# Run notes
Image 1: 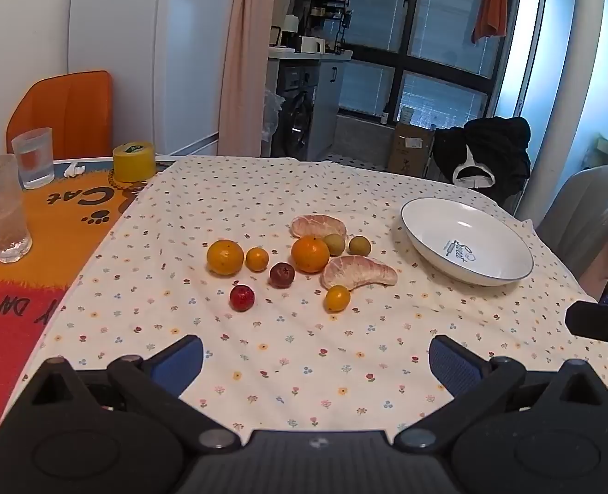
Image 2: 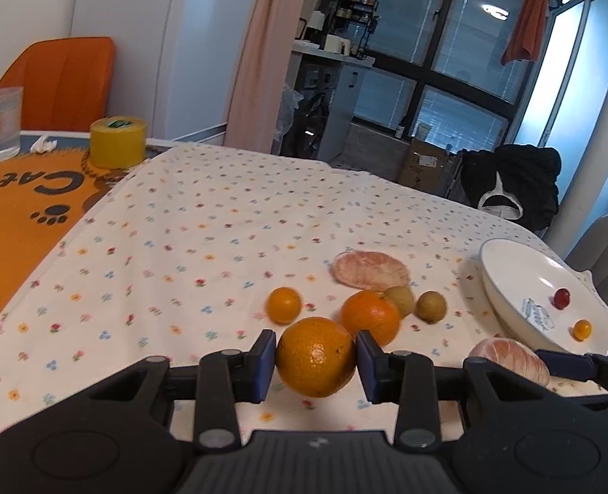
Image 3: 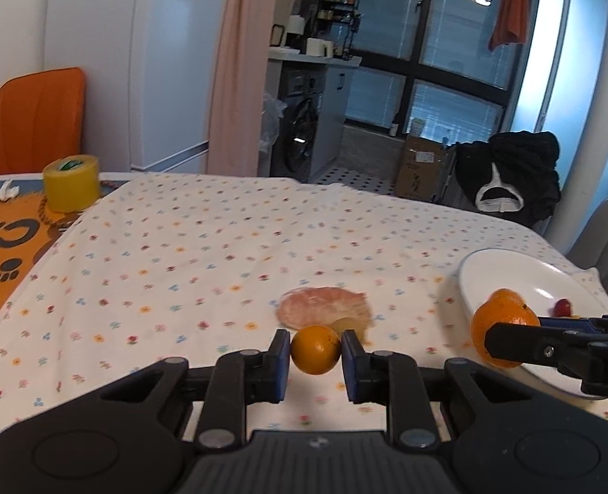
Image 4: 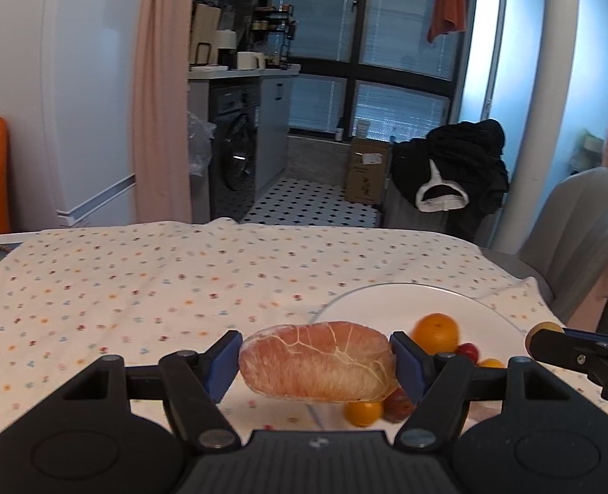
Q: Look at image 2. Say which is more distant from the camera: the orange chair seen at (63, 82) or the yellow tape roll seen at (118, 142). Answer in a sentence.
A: From the camera's viewpoint, the farther of the orange chair seen at (63, 82) and the yellow tape roll seen at (118, 142) is the orange chair.
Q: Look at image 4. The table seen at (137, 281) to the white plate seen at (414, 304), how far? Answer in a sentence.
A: A string stretched from the table seen at (137, 281) to the white plate seen at (414, 304) would measure 28.4 centimetres.
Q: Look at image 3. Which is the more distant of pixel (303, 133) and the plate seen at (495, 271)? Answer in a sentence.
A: Of the pair pixel (303, 133) and the plate seen at (495, 271), the one farther out is pixel (303, 133).
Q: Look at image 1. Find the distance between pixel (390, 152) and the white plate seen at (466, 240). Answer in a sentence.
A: Going straight from pixel (390, 152) to the white plate seen at (466, 240) covers 245.3 centimetres.
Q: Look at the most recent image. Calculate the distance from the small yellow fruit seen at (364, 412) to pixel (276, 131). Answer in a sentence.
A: distance from the small yellow fruit seen at (364, 412) to pixel (276, 131) is roughly 239.0 centimetres
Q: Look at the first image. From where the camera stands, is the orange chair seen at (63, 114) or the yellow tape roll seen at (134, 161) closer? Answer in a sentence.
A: Checking the orange chair seen at (63, 114) against the yellow tape roll seen at (134, 161), the one with less depth is the yellow tape roll.
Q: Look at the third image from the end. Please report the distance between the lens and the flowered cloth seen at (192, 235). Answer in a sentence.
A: The picture puts the flowered cloth seen at (192, 235) at a depth of 30.1 centimetres.
